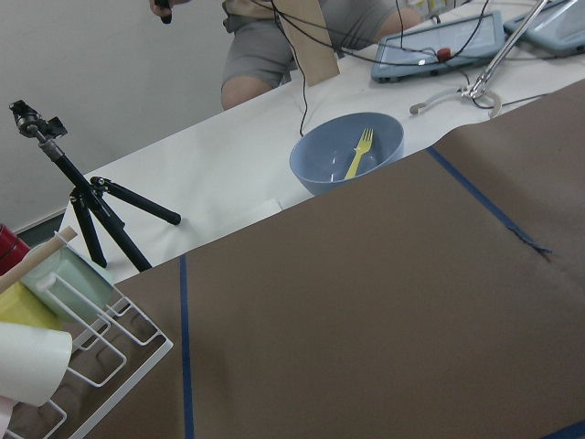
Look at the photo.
Find which of point (x=47, y=56) and point (x=375, y=29) lies farther from the camera.
Answer: point (x=47, y=56)
Given point (x=210, y=246) and point (x=238, y=390), return the one closer to the camera.
Answer: point (x=238, y=390)
Of point (x=518, y=234) and point (x=79, y=204), which is a longer way from the camera?
Answer: point (x=79, y=204)
Give the depth of point (x=61, y=159) relative to the camera. No need to be exact.
Answer: 0.68 meters
Can you measure point (x=518, y=234) to point (x=61, y=159)? No need to be exact.
Answer: 0.66 meters
